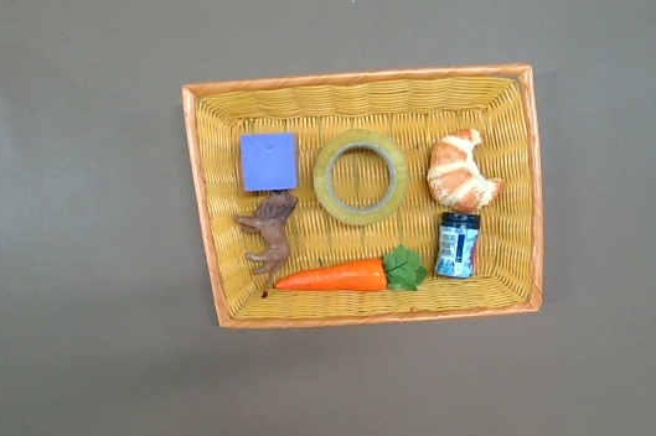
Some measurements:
Query: Do you know how wide the yellow basket located at 414,105 is?
Result: about 15.4 inches
Query: distance from camera to the tape located at 354,139?
Result: about 22.3 inches
Query: What width must the gripper clear to close on the tape located at 354,139?
Result: about 4.4 inches
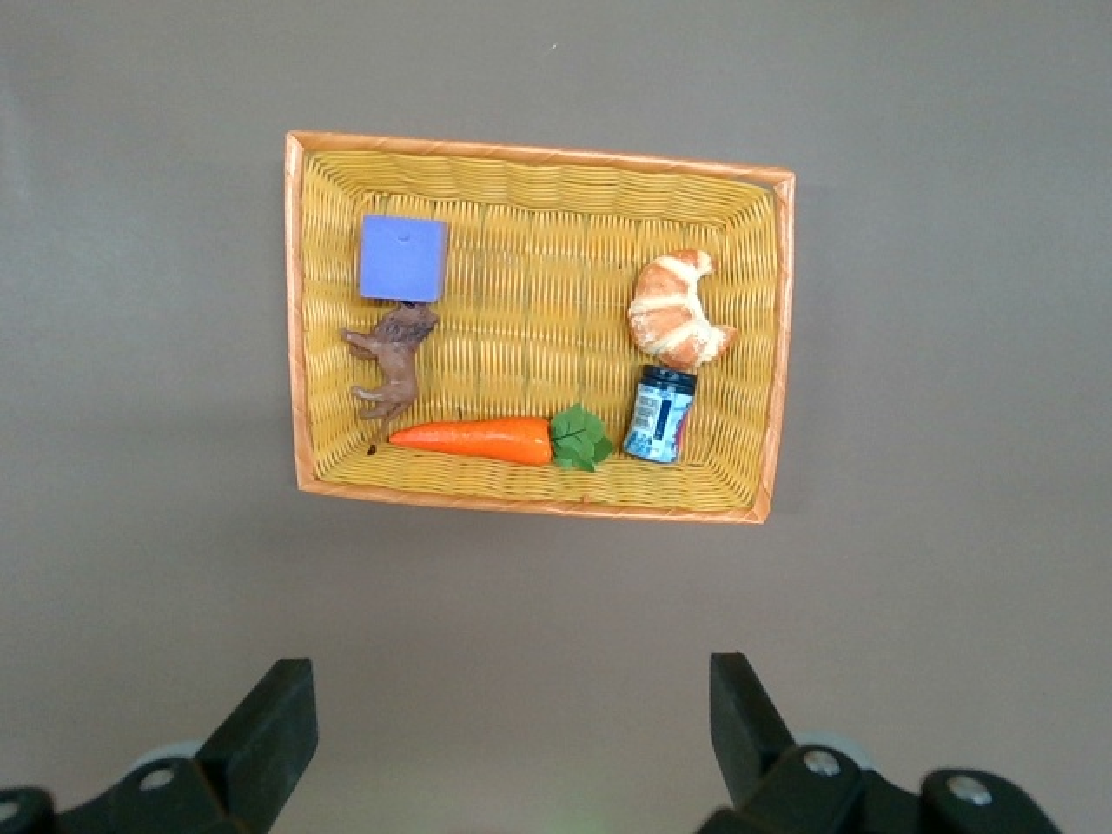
Query: distance from camera to the yellow basket located at 553,230?
Result: about 22.5 inches
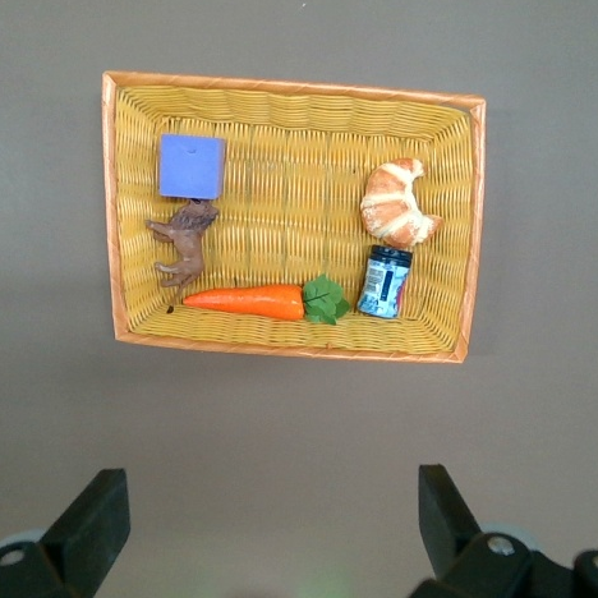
Query: distance from camera to the yellow basket located at 307,143?
Result: about 22.0 inches
